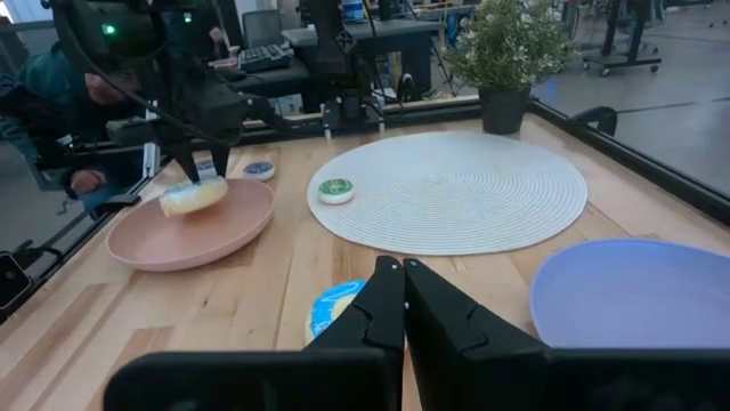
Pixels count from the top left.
Judging from the image, how far is the spot at pixel (153,136) from the spot at pixel (568,127) (millimetres)? Answer in JSON. Answer: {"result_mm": 640}
What depth does the camera see the spot at pixel (51,177) at (millimetres)? Answer in JSON. Answer: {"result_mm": 745}
How much is the distance from the spot at pixel (51,177) to the spot at pixel (434,388) (millimetres)? Answer in JSON. Answer: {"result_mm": 939}
Estimate how far from the lens the spot at pixel (153,136) is. In millimetres, please. Answer in JSON. Answer: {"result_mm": 400}
Which object, the spot at pixel (617,188) or the spot at pixel (76,321), has more distance to the camera? Answer in JSON. Answer: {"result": "spot at pixel (617,188)"}
Compared with the spot at pixel (434,388), is the spot at pixel (568,127) closer to the camera? Answer in JSON. Answer: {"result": false}
What's the camera depth reading for the spot at pixel (358,49) (millimetres)? Answer in JSON. Answer: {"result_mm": 664}
